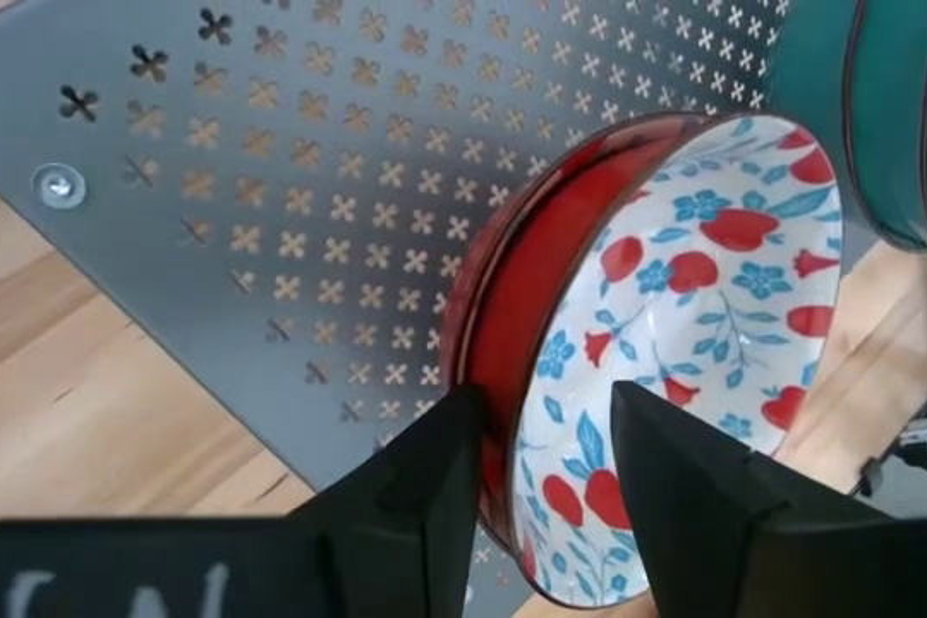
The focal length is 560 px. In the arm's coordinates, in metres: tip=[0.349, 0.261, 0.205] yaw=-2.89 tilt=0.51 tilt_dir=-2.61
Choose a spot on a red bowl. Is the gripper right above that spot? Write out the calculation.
Red bowl: at (508, 285)
Spot straight below the gripper: (432, 337)
Gap right in the image ≈ -0.008 m (as if seen from straight overhead; perspective puts the point's pixel right of the landing spot)
Gap up in the image ≈ 0.026 m
Image right, in the arm's axes = (cos(yaw), sin(yaw)) = (cos(-2.89), sin(-2.89)) = (-0.969, -0.249)
Image up, in the arm's axes = (-sin(yaw), cos(yaw)) = (0.249, -0.969)
Move = gap right × image right + gap up × image up = -0.008 × (-0.969, -0.249) + 0.026 × (0.249, -0.969) = (0.014, -0.023) m
Target = tip + move = (0.349, 0.261) + (0.014, -0.023) = (0.363, 0.238) m
Distance to move = √(0.014² + (-0.023)²) = 0.027 m
Lined up (within 0.02 m)? 0.027 ≥ 0.02, so no
